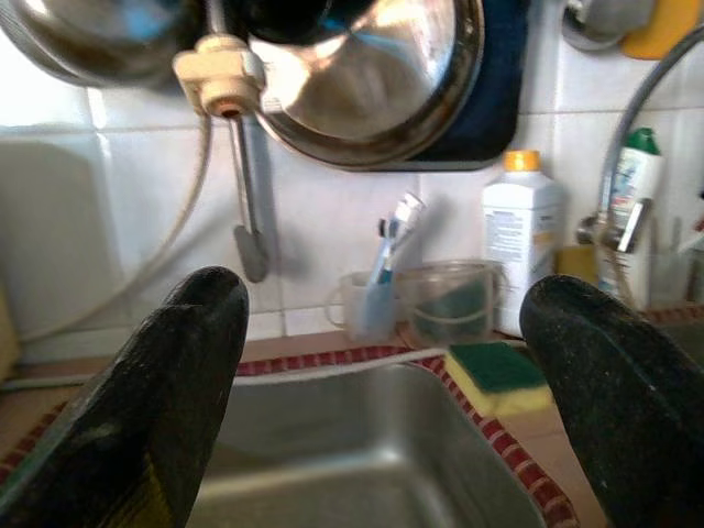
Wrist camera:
Prompt: Work out how far the hanging pan located at (x=353, y=78) is from the camera's viewpoint. Report lengths in cm. No need to be exact. Leave out the unit.
Response: 47

Prompt: What's the depth to the toothbrush cup located at (x=369, y=303)? Report lengths in cm. No need to be exact. Leave out the unit.
Response: 54

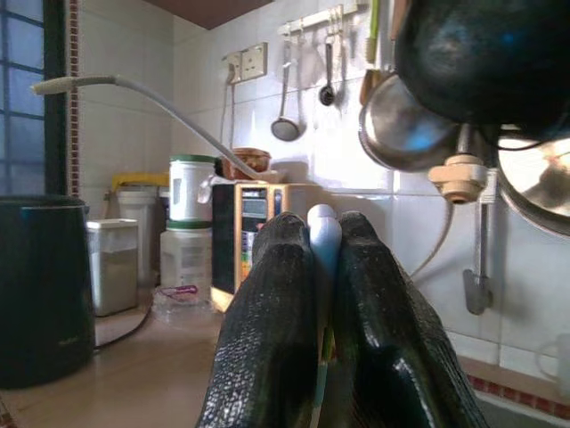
Prompt: Work out how far point (x=249, y=31) is from the camera's viewpoint. Report lengths in cm. No need to be exact. Leave out the unit.
Response: 92

Prompt: What's the depth to the toothbrush located at (x=322, y=234)? Report lengths in cm. No need to be exact. Leave out the unit.
Response: 8

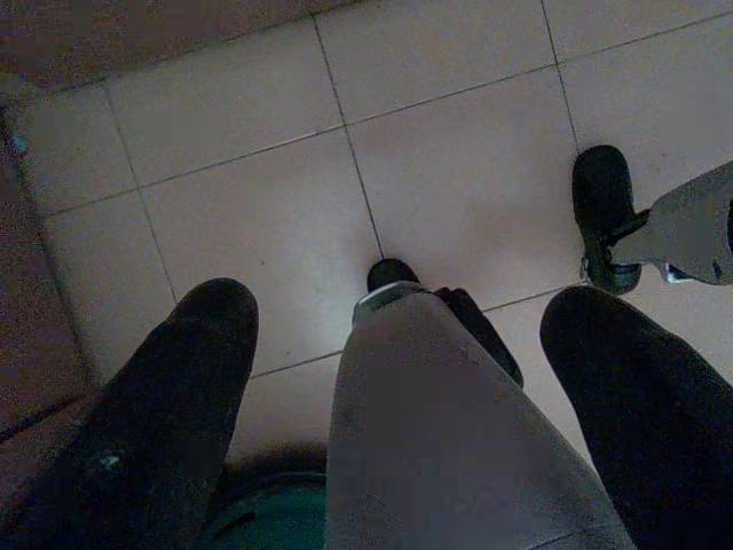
Prompt: Work out how far the floor tiles located at (x=458, y=150) is from the camera's viewpoint. Report lengths in cm. No need to be exact. Leave out the unit.
Response: 60

Prompt: What's the depth to point (x=128, y=325)? Report lengths in cm. No need to be exact. Leave out the unit.
Response: 63

